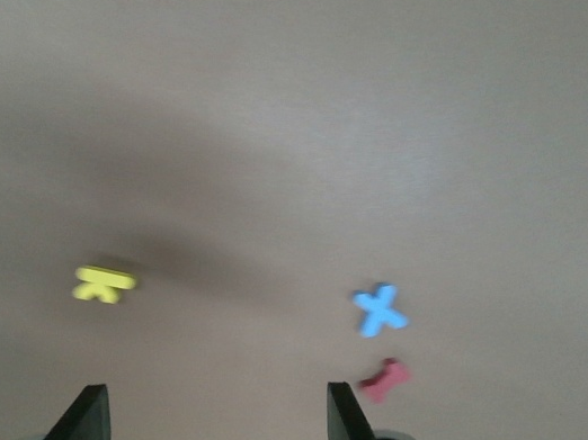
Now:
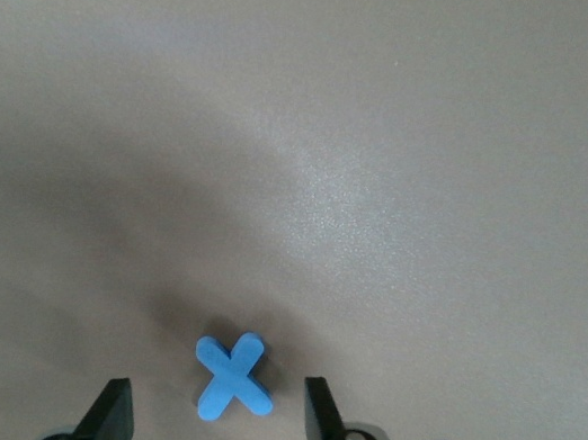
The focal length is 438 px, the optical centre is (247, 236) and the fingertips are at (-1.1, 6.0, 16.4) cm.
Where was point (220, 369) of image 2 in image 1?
[373, 307]
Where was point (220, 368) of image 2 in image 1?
[373, 307]
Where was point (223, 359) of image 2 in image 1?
[374, 301]
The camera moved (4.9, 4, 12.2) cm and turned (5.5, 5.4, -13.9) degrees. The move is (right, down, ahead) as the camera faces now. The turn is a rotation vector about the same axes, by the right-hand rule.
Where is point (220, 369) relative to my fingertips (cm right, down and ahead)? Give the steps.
Same point in image 1: (373, 307)
Lens distortion: small
With the camera's turn undone = (373, 307) rotated by (-5.5, -5.4, 13.9) degrees = (306, 372)
Shift in x = 306 − 220 = 86 px
Pixels from centre = 306 − 247 = 59 px
Depth = (focal length × move right − pixels from centre × move ahead) / shift = (438 × 4.9 − 59 × 12.2) / 86 = (2146.2 − 719.8) / 86 = 1426.4 / 86 = 16.6 cm
Right of the camera = (x − centre x) × depth / focal length = (220 − 247) × 16.6 / 438 = -1.0 cm
Down from the camera = (y − centre y) × depth / focal length = (369 − 236) × 16.6 / 438 = 5.0 cm
From the fingertips = (right, down, depth) − fingertips = (-1.0, 5.0, 16.6) − (-1.1, 6.0, 16.4) = (0.1, -1.0, 0.2) cm
Between the fingers? yes
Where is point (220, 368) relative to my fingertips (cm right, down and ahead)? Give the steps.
Same point in image 1: (373, 307)
Lens distortion: small
With the camera's turn undone = (373, 307) rotated by (-5.5, -5.4, 13.9) degrees = (306, 372)
Shift in x = 306 − 220 = 86 px
Pixels from centre = 306 − 247 = 59 px
Depth = (focal length × move right − pixels from centre × move ahead) / shift = (438 × 4.9 − 59 × 12.2) / 86 = (2146.2 − 719.8) / 86 = 1426.4 / 86 = 16.6 cm
Right of the camera = (x − centre x) × depth / focal length = (220 − 247) × 16.6 / 438 = -1.0 cm
Down from the camera = (y − centre y) × depth / focal length = (368 − 236) × 16.6 / 438 = 5.0 cm
From the fingertips = (right, down, depth) − fingertips = (-1.0, 5.0, 16.6) − (-1.1, 6.0, 16.4) = (0.1, -1.0, 0.2) cm
Between the fingers? yes
